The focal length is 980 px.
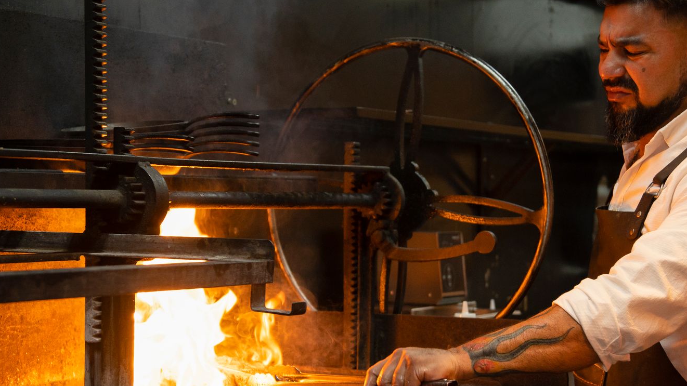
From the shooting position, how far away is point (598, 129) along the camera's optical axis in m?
5.19

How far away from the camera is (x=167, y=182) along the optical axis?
1.98 metres

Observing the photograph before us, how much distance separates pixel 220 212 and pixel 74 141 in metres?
0.91

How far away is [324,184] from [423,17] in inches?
52.2

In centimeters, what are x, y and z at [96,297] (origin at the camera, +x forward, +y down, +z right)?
(140, 15, -35)

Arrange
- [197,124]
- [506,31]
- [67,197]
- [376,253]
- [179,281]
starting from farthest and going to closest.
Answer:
[506,31] > [376,253] > [197,124] > [67,197] > [179,281]

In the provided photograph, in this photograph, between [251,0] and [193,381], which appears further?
[251,0]

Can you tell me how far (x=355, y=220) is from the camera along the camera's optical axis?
2.47m

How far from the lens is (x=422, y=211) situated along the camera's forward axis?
2.41 m

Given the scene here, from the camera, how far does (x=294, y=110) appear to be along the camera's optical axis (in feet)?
8.49

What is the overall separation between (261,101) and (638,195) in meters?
1.53

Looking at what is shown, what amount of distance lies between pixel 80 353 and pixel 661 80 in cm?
142

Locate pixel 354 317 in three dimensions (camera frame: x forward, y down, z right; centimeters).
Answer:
(244, 31, 3)

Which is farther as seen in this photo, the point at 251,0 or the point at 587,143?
the point at 587,143

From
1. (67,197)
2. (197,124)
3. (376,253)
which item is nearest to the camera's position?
(67,197)

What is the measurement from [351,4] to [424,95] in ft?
1.92

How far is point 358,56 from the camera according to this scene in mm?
2430

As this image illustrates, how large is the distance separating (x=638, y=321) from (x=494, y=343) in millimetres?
212

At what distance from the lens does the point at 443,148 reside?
3.95m

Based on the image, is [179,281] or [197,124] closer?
[179,281]

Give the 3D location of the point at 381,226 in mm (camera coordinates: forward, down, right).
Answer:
(2400, 83, 94)

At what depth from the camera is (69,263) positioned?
2418 millimetres

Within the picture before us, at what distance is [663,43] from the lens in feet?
5.54
